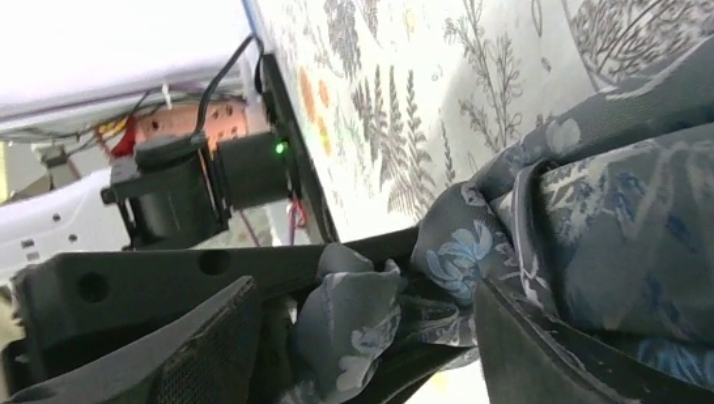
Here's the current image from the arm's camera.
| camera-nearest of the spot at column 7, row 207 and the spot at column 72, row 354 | The spot at column 72, row 354. |
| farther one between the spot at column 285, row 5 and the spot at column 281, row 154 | The spot at column 281, row 154. |
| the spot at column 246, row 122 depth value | 30.2 inches. |
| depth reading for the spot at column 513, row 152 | 5.4 inches. |
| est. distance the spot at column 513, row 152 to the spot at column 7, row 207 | 15.9 inches. |
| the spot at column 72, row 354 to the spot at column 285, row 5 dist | 12.8 inches. |
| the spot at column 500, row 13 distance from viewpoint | 5.7 inches. |
